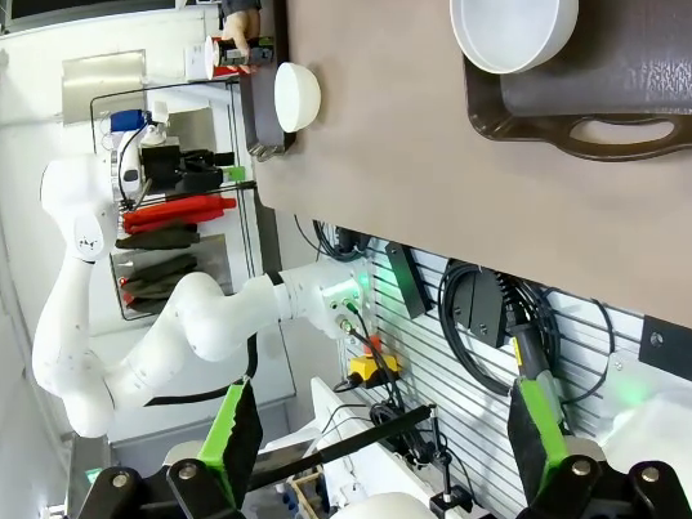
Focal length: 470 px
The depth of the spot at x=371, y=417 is 1020 mm.
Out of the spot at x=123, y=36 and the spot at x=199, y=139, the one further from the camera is the spot at x=199, y=139.
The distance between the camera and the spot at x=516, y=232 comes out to 400 mm.
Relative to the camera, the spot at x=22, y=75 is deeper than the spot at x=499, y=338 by 2270 mm.
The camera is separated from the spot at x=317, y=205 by 811 mm.
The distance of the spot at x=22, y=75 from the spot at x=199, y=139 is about 1698 mm.
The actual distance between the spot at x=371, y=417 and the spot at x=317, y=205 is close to 511 mm.
